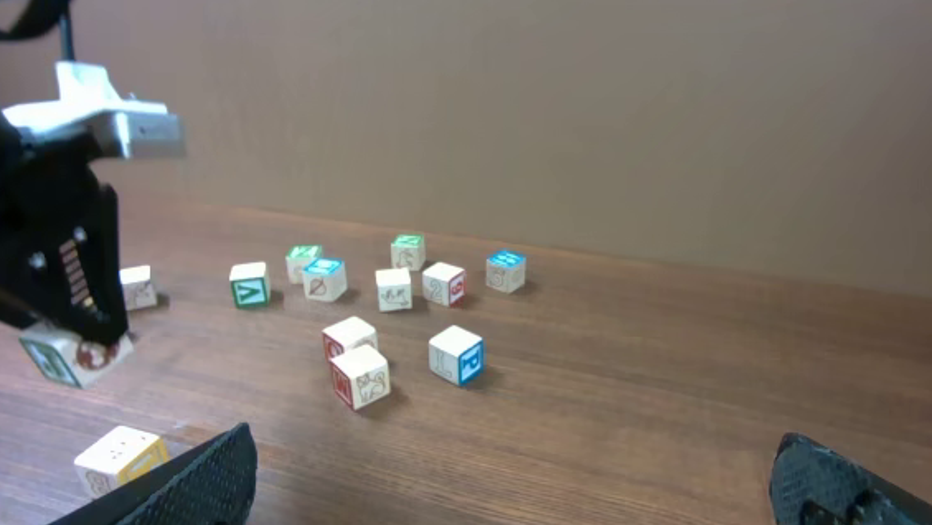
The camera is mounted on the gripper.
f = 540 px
**Question:** How far ahead of the fingertips is the blue-faced cube near x=456, y=345, measured along the gripper's pointing direction (cm)?
**Answer:** 26.5

**Question:** Along the direction of approach, how far does the pale cube near x=126, y=454 lie ahead of the tips (cm)?
**Answer:** 14.8

**Question:** What side-to-side motion aligns the claw with the blue-faced cube near x=456, y=345 (cm)? Use signs: + is right.
**Answer:** -4.5

**Question:** Please say whether the pale cube near x=126, y=454 lies to the right of the robot's hand. (yes/no)
**Answer:** no

